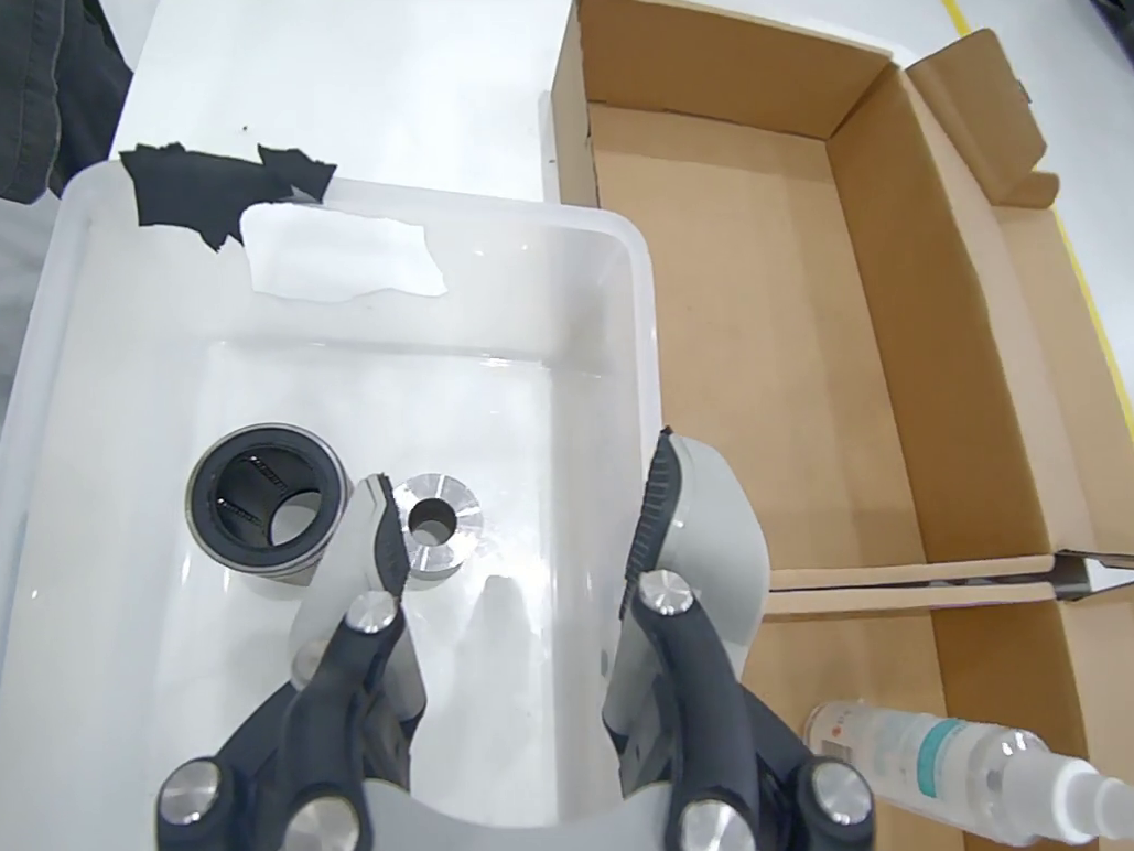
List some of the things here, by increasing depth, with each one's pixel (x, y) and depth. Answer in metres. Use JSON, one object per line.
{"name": "small metal part", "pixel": [186, 796], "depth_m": 0.065}
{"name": "small metal part", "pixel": [840, 792], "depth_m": 0.067}
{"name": "black cylindrical bearing", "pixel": [235, 492], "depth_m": 0.190}
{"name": "small metal part", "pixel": [442, 520], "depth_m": 0.216}

